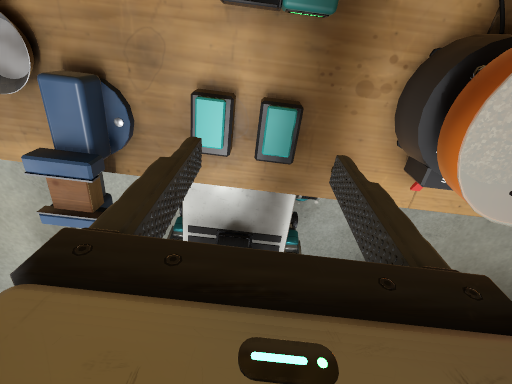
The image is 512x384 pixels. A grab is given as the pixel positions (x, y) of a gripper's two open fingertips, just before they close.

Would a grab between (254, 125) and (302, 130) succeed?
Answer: Yes

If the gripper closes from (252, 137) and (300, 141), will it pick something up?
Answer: Yes

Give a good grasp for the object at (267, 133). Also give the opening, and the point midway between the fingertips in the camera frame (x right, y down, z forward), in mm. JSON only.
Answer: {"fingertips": [[253, 129], [302, 135]], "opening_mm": 90, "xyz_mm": [40, -108, 491]}

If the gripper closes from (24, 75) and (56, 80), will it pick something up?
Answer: No

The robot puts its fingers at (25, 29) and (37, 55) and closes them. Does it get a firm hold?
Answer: No

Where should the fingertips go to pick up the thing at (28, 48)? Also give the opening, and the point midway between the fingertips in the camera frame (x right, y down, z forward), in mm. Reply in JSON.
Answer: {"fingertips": [[13, 44], [51, 45]], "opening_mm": 66, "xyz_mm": [-379, -249, 456]}

